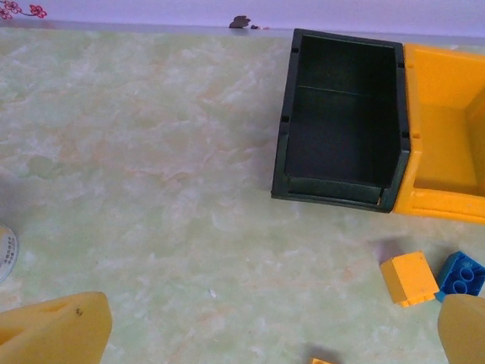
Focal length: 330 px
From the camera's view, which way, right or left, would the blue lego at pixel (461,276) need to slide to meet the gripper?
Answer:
Left
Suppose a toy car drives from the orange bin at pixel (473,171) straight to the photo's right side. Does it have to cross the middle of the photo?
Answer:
No
